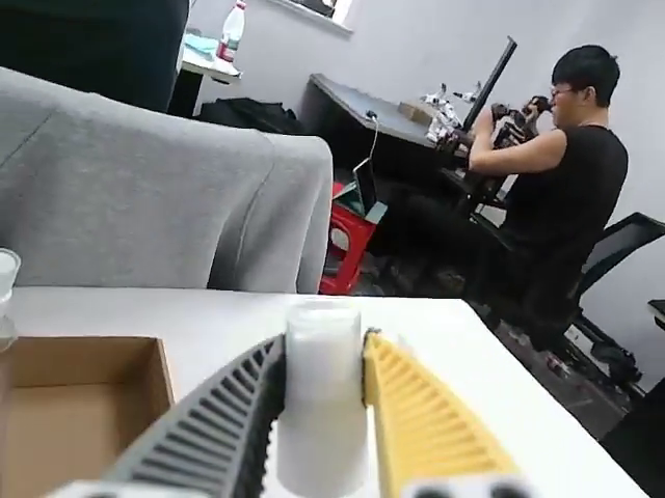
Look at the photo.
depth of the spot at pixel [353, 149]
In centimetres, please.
260.5 cm
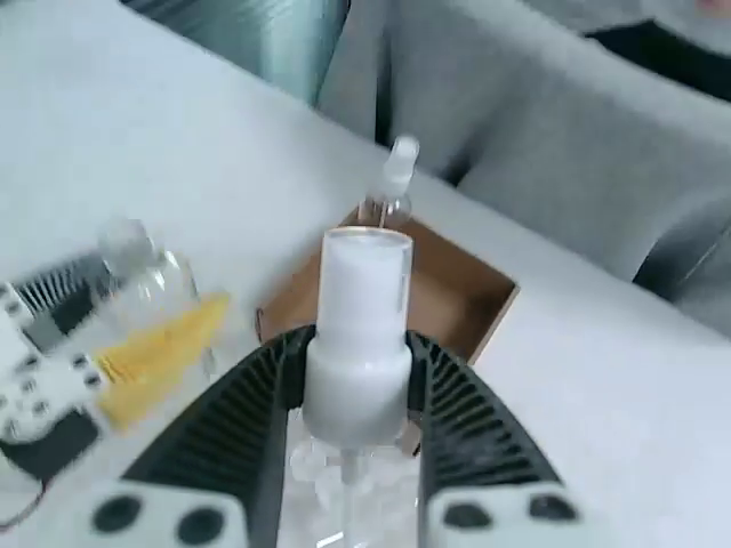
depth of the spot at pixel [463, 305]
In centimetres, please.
46.4 cm
